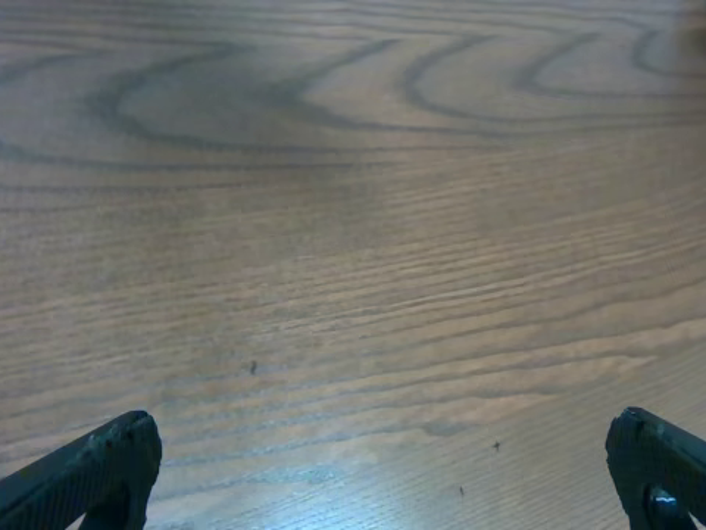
pixel (x=318, y=218) → pixel (x=290, y=237) length (cm) ... 2
depth to pixel (x=578, y=215) (cm) ... 37
pixel (x=483, y=474) observed depth (cm) ... 31
distance from camera to pixel (x=544, y=398) (cm) ... 34
camera-to-pixel (x=290, y=237) distance (cm) ... 31
closer to viewer pixel (x=318, y=218) vs pixel (x=590, y=164) ... pixel (x=318, y=218)
depth to pixel (x=597, y=477) (cm) ... 33
estimated 3D distance, pixel (x=544, y=398) to pixel (x=483, y=474) (cm) ... 7
